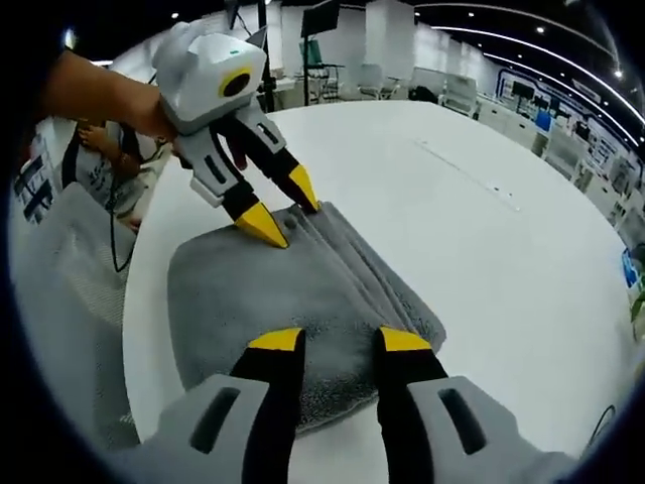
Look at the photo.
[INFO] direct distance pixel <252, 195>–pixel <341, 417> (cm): 18.2
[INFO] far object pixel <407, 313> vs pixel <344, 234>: pixel <344, 234>
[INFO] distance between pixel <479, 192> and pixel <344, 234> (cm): 26.4
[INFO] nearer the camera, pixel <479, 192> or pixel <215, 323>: pixel <215, 323>
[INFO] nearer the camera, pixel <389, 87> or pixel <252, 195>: pixel <252, 195>
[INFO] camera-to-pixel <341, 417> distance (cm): 10.7
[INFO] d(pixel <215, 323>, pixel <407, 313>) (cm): 14.0
